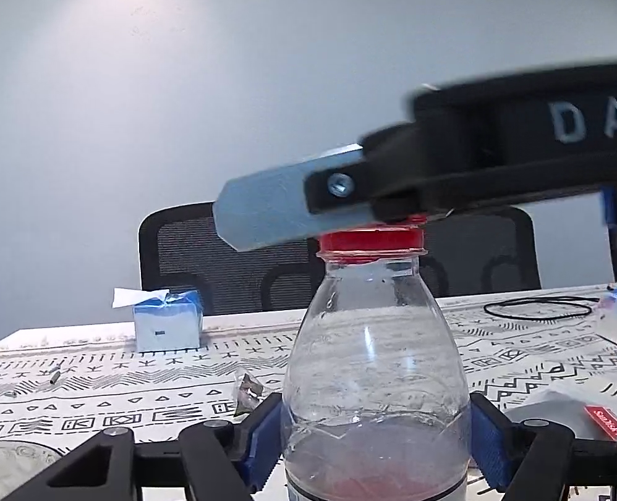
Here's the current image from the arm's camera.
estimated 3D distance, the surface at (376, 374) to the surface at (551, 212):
205 cm
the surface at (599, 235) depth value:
189 cm
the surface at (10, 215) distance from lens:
145 cm
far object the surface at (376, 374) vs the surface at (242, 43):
the surface at (242, 43)
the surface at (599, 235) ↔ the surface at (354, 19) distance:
151 cm
